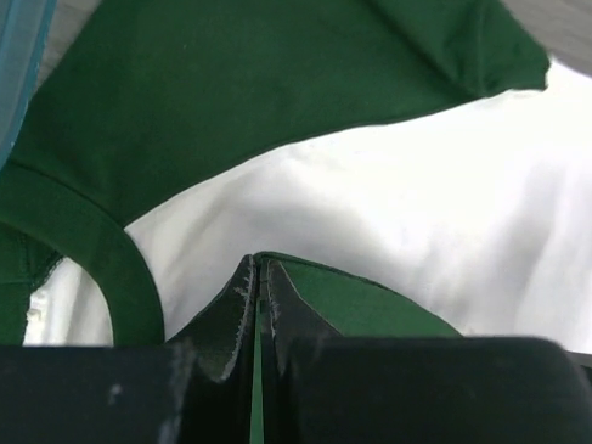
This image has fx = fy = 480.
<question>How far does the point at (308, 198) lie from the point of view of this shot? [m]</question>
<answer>0.257</answer>
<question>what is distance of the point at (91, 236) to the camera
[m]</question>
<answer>0.213</answer>
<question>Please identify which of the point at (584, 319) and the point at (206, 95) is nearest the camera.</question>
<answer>point at (206, 95)</answer>
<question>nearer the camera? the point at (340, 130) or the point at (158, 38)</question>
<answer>point at (158, 38)</answer>
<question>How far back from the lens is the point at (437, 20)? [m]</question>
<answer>0.254</answer>
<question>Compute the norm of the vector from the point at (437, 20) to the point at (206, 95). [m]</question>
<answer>0.130</answer>
